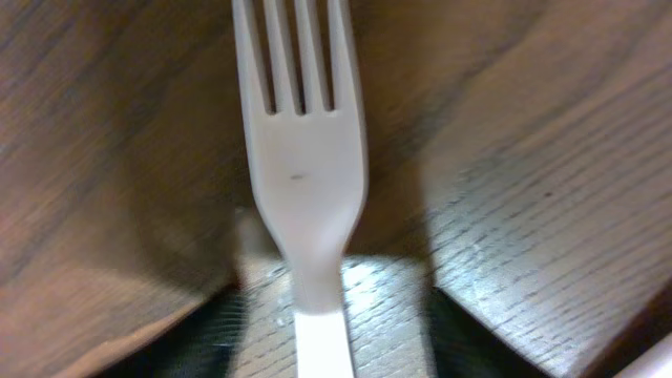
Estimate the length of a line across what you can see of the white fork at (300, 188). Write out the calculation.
True size ~ 2.8 cm
Edges: (253, 193), (368, 181)
Apparent size = sqrt((368 - 253)**2 + (193 - 181)**2) = 116 px
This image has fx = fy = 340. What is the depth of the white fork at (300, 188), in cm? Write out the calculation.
Distance from the camera = focal length * true size / apparent size = 340 * 2.8 / 116 = 8.2 cm
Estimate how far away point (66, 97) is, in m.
0.076
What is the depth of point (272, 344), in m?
0.103
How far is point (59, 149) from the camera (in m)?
0.080
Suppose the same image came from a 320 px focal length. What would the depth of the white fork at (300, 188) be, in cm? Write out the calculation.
Distance from the camera = focal length * true size / apparent size = 320 * 2.8 / 116 = 7.7 cm
